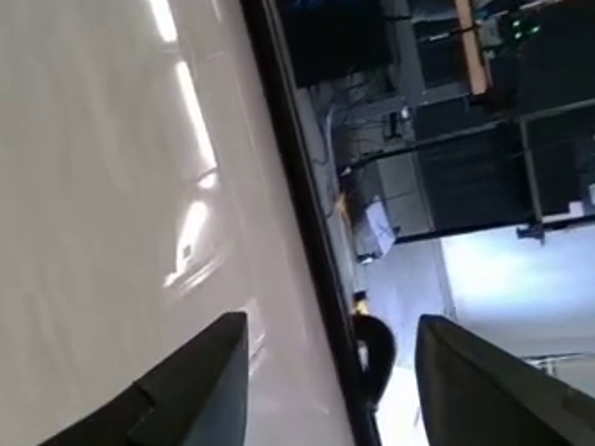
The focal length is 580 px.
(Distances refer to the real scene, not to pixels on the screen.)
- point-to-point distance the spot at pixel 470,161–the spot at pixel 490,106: 1.1 feet
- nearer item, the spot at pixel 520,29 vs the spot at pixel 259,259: the spot at pixel 259,259
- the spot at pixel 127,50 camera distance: 0.9 feet
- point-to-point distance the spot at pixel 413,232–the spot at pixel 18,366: 11.7 feet
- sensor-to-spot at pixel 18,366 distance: 0.7 feet
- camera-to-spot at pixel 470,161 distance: 10.9 feet
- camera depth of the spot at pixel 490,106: 10.8 feet
